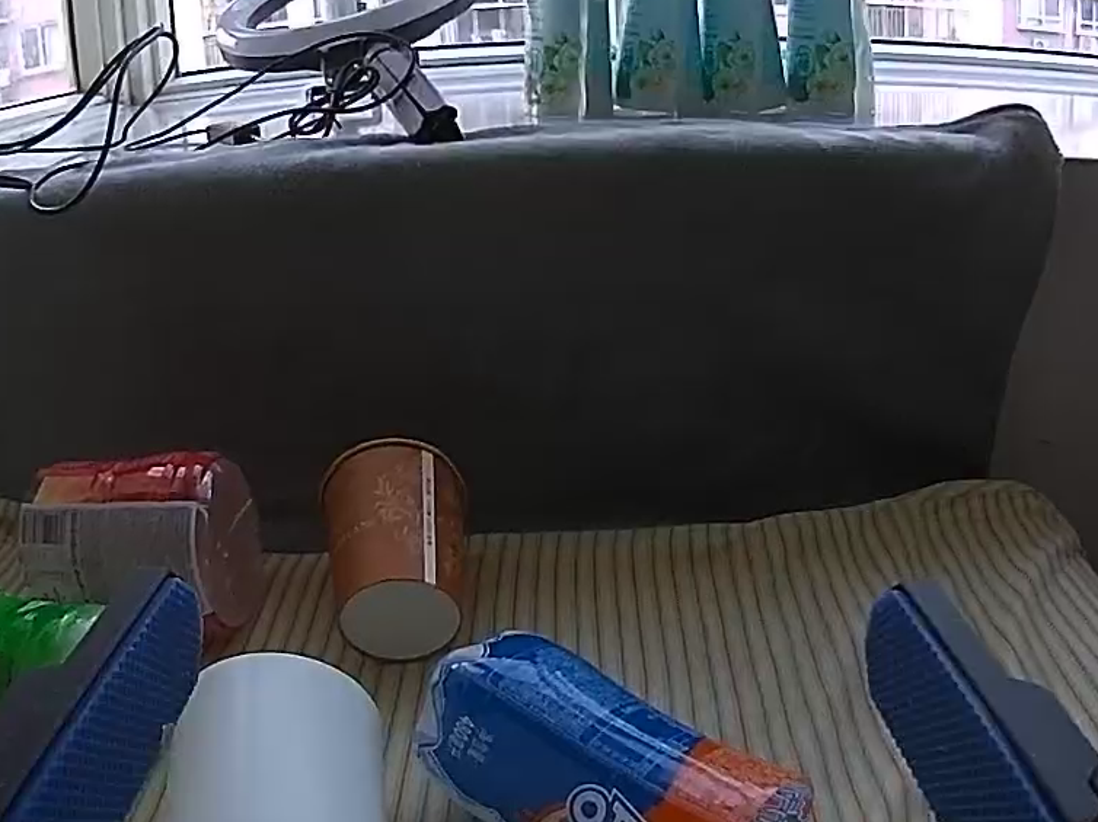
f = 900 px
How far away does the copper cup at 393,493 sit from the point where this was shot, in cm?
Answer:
The camera is 39.3cm from the copper cup at 393,493.
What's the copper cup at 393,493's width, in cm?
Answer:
About 5.9cm, judging by the image.
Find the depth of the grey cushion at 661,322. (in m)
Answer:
It's about 0.467m away.
